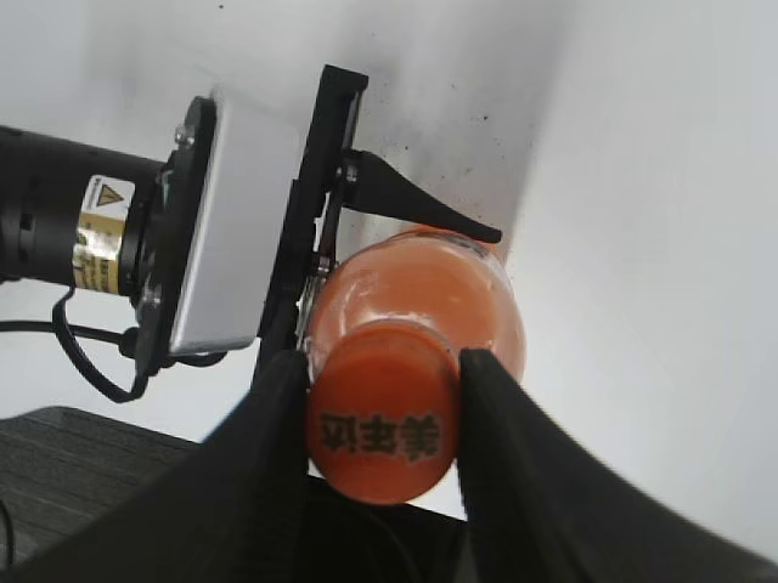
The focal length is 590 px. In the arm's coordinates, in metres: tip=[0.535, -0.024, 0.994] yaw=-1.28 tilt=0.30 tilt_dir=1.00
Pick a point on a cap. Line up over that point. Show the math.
Cap: at (383, 431)
Spot straight below the gripper: (386, 394)
Error right in the picture ≈ 0.000 m
Error up in the picture ≈ -0.007 m
Picture right, in the arm's axes = (cos(yaw), sin(yaw)) = (cos(-1.28), sin(-1.28)) = (0.287, -0.958)
Picture up, in the arm's axes = (-sin(yaw), cos(yaw)) = (0.958, 0.287)
Move = error right · picture right + error up · picture up = 0.000 · (0.287, -0.958) + (-0.007) · (0.958, 0.287) = (-0.007, -0.002) m
New position = tip + move = (0.535, -0.024) + (-0.007, -0.002) = (0.528, -0.026) m
Length of the move = √((-0.007)² + (-0.002)²) = 0.007 m
Lined up before moving (within 0.02 m)? 0.007 < 0.02, so yes
